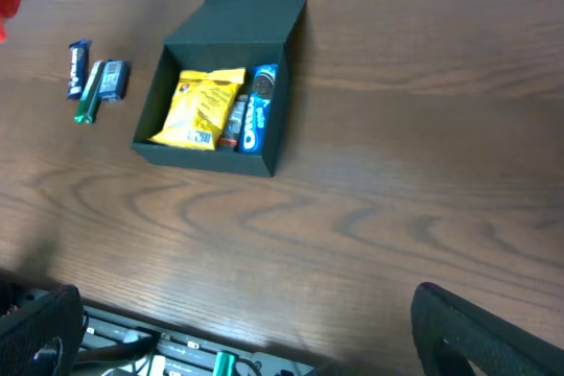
The blue packet at [253, 132] — depth? I need it in cm. Number only.
=> 47.9
The blue packet at [253, 132] - right of the hand or not?
=> Yes.
